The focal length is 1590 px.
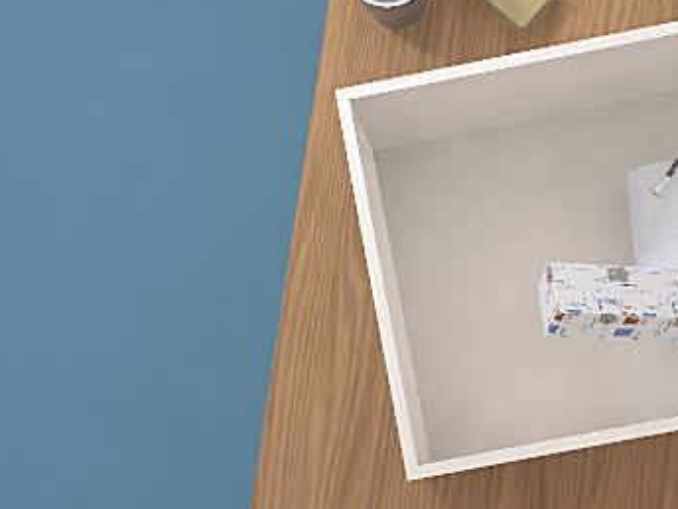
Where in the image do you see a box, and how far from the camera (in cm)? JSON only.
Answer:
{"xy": [653, 304], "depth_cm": 125.1}

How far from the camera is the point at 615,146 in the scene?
1407 mm

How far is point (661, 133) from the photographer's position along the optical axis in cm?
140.5

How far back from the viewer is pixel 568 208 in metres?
1.405

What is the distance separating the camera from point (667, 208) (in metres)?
1.322

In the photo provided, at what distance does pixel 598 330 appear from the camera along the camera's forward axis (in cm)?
125.5

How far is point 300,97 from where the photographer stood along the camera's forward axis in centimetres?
211.8
